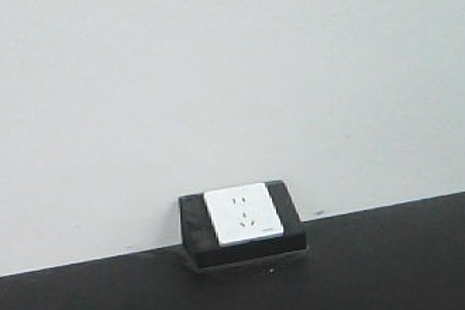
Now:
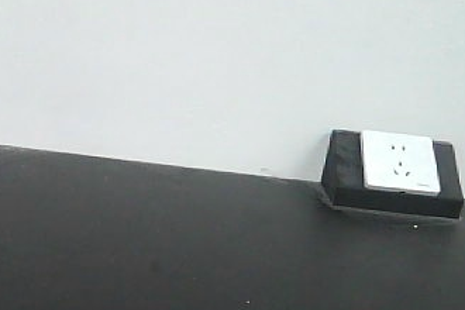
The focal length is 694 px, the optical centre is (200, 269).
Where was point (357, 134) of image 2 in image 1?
[200, 196]
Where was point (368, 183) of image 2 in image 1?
[221, 242]
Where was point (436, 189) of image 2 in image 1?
[279, 230]
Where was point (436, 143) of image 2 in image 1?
[269, 184]
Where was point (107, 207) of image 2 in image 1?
out of view
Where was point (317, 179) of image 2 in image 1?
[179, 242]
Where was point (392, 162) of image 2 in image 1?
[237, 216]
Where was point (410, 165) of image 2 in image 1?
[253, 214]
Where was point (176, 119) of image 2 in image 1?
[34, 227]
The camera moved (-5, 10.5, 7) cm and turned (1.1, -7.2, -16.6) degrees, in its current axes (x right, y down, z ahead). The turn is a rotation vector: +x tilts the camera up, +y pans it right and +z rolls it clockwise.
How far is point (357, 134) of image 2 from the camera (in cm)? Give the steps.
In image 1: (200, 196)
Lens distortion: small
Corrected for the turn = (200, 196) rotated by (-1.1, 7.2, 16.6) degrees = (306, 224)
Shift in y = 224 - 134 = 90 px
Pixels from centre = 224 - 269 = -45 px
Depth = (focal length * move down - pixels from centre * move ahead) / shift = (694 * 10.5 - (-45) * 7) / 90 = (7287 - (-315)) / 90 = 7602 / 90 = 84.5 cm
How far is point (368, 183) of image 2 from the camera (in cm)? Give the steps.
In image 1: (221, 242)
Lens distortion: small
Corrected for the turn = (221, 242) rotated by (-1.1, 7.2, 16.6) degrees = (313, 275)
Shift in y = 275 - 183 = 92 px
Pixels from centre = 275 - 269 = 6 px
Depth = (focal length * move down - pixels from centre * move ahead) / shift = (694 * 10.5 - 6 * 7) / 92 = (7287 - 42) / 92 = 7245 / 92 = 78.8 cm
